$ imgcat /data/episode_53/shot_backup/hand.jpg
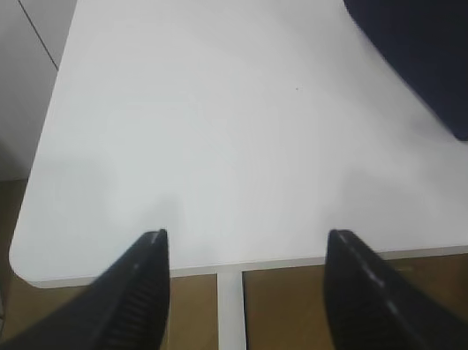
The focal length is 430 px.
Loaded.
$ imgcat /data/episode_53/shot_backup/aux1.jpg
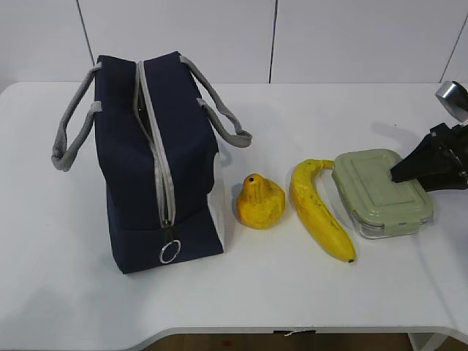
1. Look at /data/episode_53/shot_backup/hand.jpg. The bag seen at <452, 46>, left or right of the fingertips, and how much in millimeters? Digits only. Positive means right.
161
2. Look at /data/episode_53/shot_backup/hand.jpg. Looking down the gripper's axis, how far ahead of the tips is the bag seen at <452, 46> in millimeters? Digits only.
250
